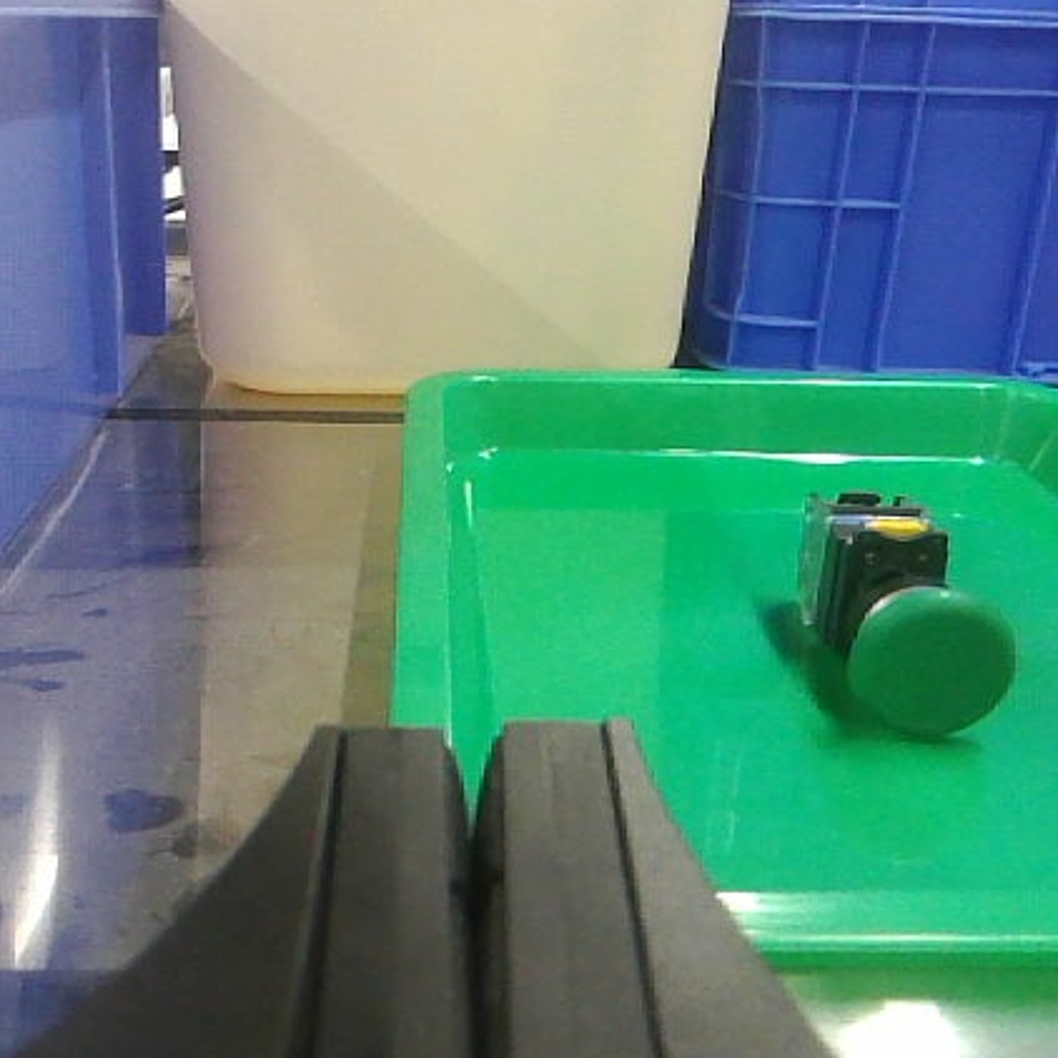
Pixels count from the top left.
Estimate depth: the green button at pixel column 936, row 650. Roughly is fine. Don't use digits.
Two hundred eighty-five millimetres
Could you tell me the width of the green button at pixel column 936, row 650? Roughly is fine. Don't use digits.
Thirty-six millimetres
